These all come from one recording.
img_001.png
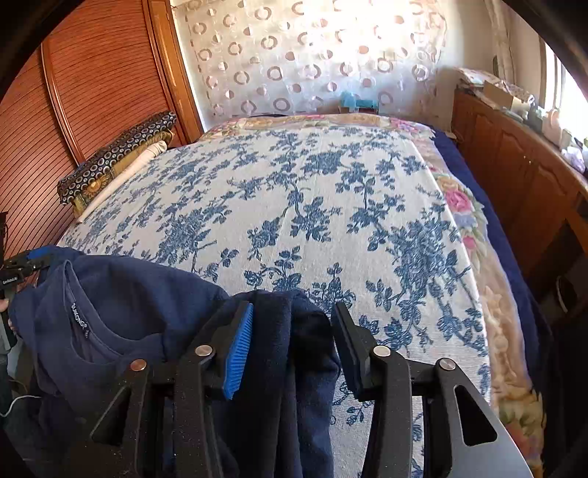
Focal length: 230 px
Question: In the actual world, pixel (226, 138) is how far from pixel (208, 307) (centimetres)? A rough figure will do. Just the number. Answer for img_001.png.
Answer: 38

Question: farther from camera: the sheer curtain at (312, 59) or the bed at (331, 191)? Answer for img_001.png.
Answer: sheer curtain

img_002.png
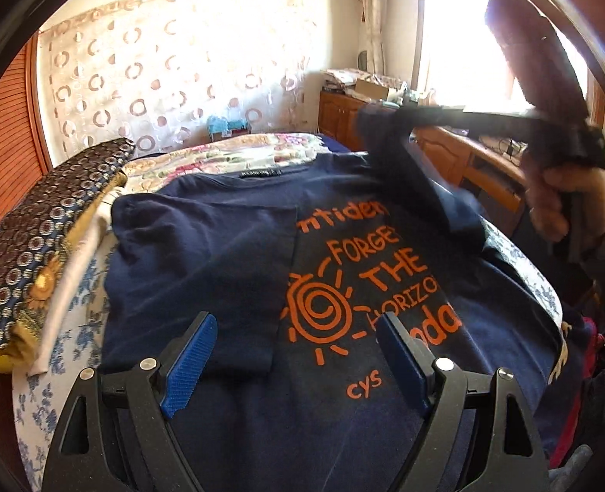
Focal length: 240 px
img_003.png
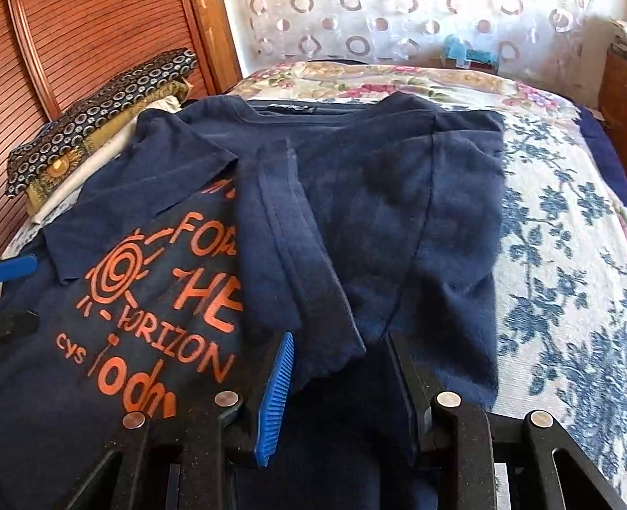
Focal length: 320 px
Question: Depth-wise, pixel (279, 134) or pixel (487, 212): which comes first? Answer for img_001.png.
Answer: pixel (279, 134)

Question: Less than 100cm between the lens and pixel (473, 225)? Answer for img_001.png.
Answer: yes

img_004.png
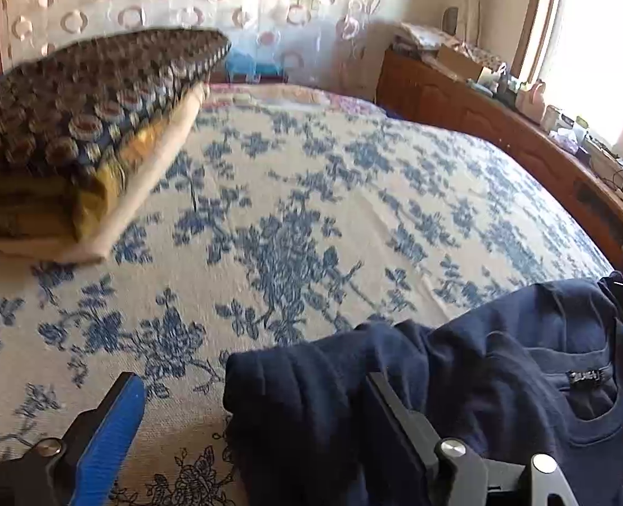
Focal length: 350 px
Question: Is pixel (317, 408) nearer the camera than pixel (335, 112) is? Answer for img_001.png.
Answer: yes

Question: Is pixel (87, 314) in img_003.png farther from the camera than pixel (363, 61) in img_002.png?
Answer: no

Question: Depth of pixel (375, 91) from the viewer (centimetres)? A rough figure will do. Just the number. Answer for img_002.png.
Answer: 147

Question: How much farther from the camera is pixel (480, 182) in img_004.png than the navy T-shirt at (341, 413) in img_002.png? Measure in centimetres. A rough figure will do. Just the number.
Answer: 27

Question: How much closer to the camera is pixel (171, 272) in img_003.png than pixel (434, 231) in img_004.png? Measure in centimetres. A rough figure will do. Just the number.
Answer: 5

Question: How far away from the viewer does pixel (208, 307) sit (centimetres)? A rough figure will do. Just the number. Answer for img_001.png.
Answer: 15

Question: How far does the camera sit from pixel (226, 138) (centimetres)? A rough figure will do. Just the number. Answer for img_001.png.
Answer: 40

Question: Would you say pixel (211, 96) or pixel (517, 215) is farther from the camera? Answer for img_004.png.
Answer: pixel (211, 96)

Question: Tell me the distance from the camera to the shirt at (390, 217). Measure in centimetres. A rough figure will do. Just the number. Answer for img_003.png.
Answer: 20

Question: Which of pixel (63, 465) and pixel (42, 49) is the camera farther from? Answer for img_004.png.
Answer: pixel (42, 49)

